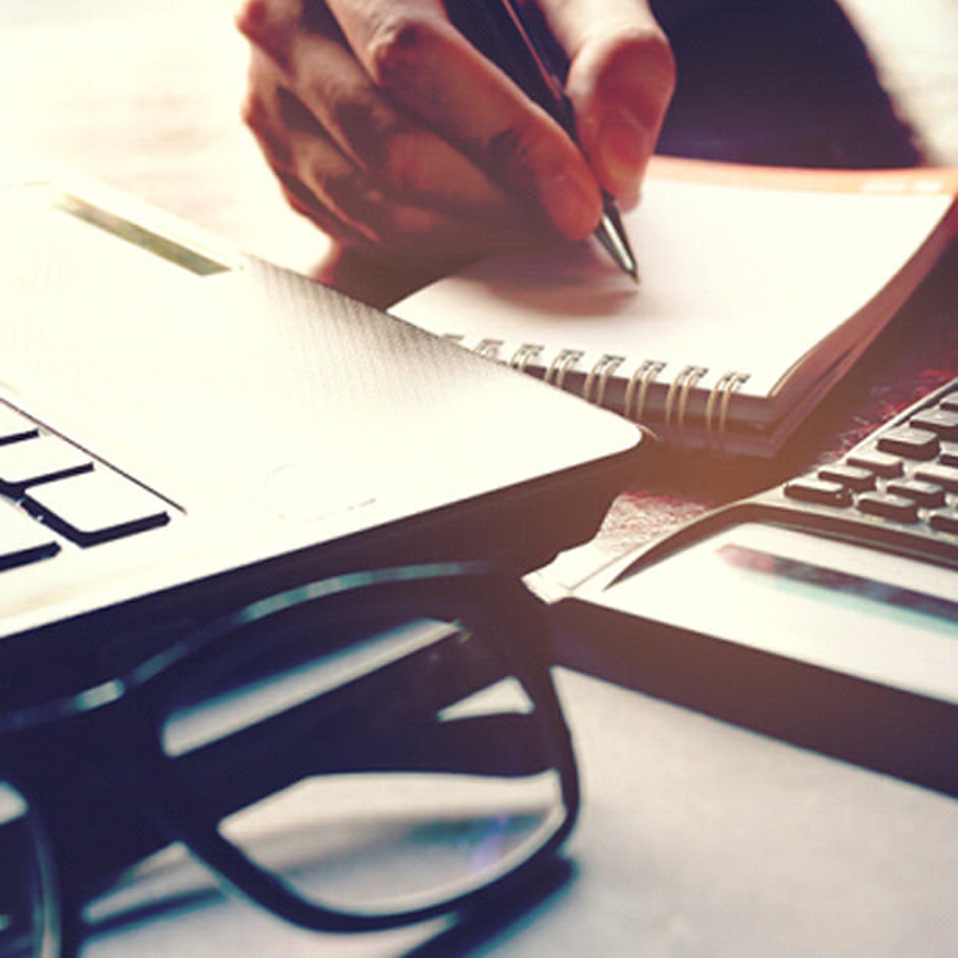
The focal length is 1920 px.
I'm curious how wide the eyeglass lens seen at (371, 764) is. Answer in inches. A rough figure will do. Just about 2 in.
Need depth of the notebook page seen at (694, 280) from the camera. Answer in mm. It's about 380 mm away.
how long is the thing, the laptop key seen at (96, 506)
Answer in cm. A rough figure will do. Approximately 2 cm.
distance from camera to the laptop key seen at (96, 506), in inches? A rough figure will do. I'd say 10 in.
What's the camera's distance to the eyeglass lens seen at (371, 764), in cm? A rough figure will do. The camera is 25 cm from the eyeglass lens seen at (371, 764).
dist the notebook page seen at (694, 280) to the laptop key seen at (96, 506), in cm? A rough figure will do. It's about 16 cm.
